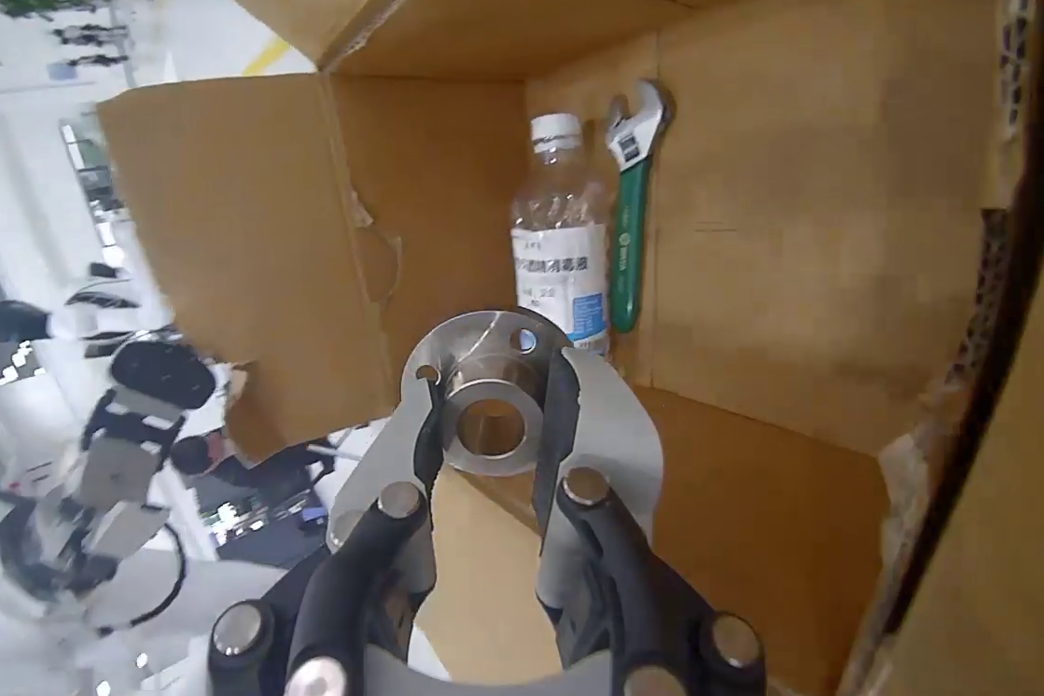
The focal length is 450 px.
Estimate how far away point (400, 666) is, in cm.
6.3
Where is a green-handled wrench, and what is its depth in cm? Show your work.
Position in the image: (630, 222)
Edge pixels: (610, 302), (646, 81)
Size in the image = √((646 − 610)² + (302 − 81)²) = 224 px
Real size ≈ 13.4 cm
Distance = focal length × real size / size in the image = 450 × 13.4 / 224 = 26.9 cm
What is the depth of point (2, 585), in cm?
24.3
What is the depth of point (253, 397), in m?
0.294
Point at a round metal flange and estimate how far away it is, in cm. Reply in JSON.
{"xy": [477, 350], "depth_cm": 13.4}
